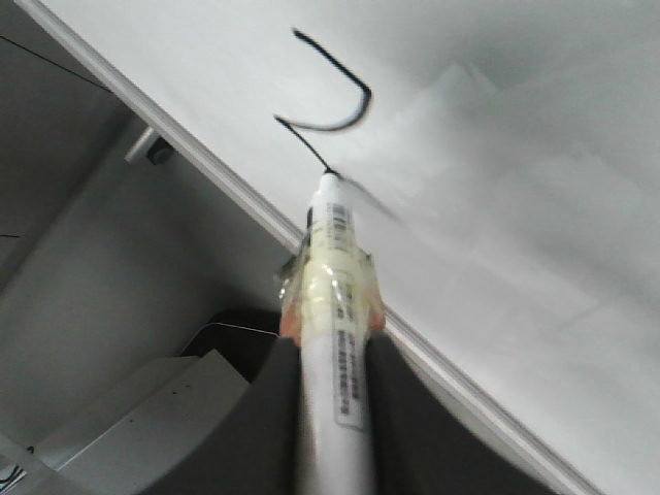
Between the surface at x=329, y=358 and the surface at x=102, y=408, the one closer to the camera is the surface at x=329, y=358.
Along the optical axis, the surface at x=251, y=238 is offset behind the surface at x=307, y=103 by 39.0 inches.
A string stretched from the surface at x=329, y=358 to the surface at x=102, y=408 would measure 33.1 inches.
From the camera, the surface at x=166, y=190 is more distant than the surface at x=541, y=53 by 44.1 inches.
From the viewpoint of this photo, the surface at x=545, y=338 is 6.0 inches away.
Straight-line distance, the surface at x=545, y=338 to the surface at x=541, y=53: 3.6 inches.
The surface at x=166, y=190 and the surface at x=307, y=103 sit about 44.3 inches from each other.
